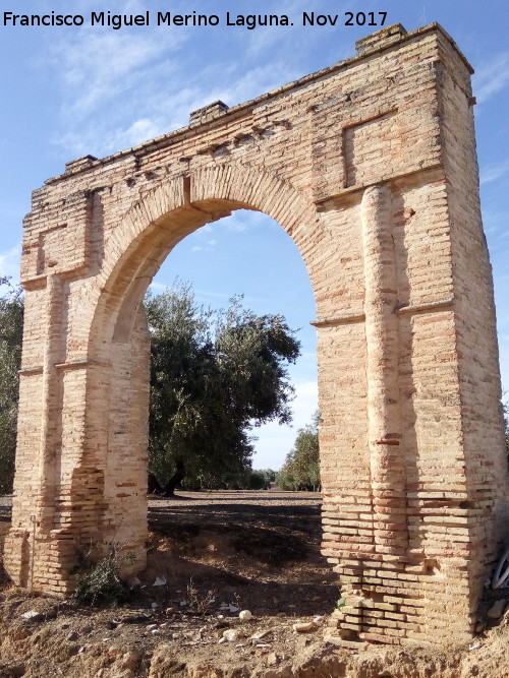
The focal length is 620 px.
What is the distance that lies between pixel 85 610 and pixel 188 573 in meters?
2.04

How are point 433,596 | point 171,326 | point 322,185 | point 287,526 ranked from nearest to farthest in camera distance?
point 433,596
point 322,185
point 287,526
point 171,326

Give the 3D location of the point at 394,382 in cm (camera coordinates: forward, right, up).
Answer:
(588, 133, -42)

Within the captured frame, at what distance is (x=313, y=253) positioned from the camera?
22.3ft

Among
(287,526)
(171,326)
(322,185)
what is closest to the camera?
(322,185)

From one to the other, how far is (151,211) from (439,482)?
521 centimetres

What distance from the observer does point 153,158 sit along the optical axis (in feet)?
28.4

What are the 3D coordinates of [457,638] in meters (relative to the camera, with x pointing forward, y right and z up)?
(5.13, 1.69, -2.50)

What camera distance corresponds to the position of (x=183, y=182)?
8219 millimetres

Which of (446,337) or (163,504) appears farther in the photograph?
(163,504)

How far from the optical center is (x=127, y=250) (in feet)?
28.1

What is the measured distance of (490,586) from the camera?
543 centimetres

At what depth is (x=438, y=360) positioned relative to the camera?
5711 millimetres

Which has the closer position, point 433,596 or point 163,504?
point 433,596

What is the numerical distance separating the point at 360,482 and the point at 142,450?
417 cm

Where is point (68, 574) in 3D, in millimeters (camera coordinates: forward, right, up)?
(8008, -2414, -3069)

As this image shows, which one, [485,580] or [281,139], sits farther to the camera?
[281,139]

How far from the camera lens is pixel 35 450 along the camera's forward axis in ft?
28.8

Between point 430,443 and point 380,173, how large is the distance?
2.79 meters

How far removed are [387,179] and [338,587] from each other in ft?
18.5

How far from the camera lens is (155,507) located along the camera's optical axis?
14016 mm

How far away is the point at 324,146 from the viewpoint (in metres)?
6.85

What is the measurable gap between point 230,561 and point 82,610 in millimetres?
2899
